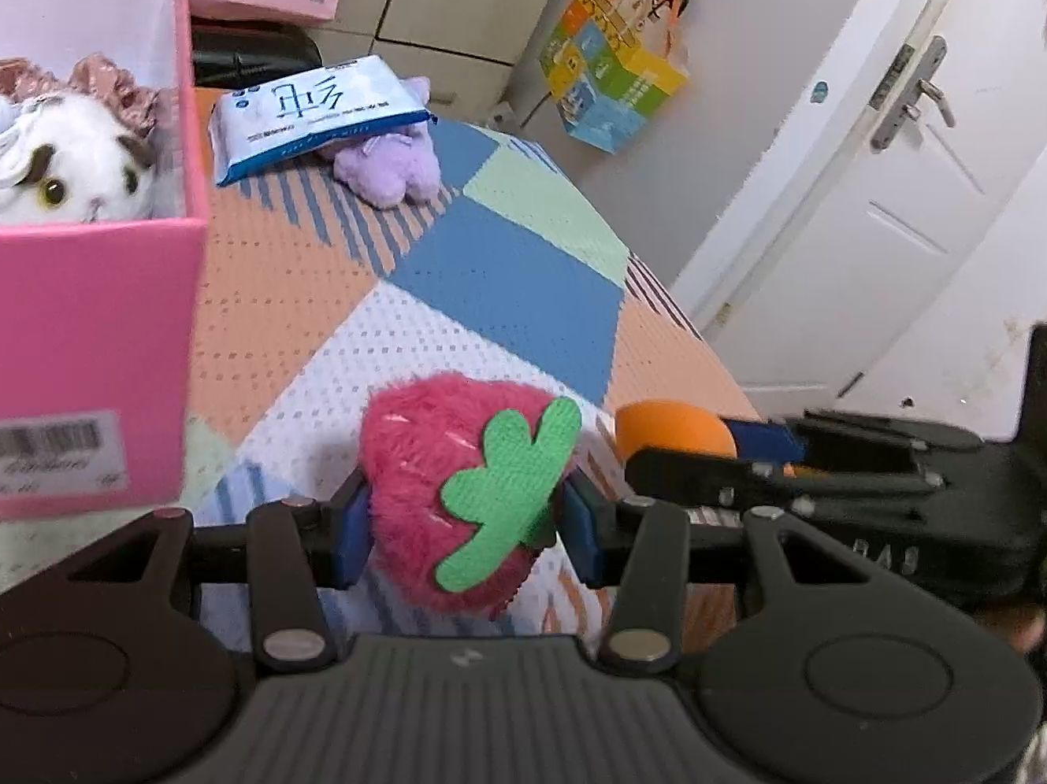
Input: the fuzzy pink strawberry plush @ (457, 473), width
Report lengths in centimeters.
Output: Roughly 4 cm
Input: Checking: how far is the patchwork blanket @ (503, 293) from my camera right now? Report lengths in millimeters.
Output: Roughly 317 mm
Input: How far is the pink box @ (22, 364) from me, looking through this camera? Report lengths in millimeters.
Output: Roughly 97 mm
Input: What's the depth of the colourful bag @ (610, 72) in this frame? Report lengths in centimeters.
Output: Roughly 83 cm
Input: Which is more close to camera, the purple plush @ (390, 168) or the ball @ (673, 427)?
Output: The ball
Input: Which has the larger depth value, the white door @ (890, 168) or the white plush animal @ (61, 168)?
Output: The white door
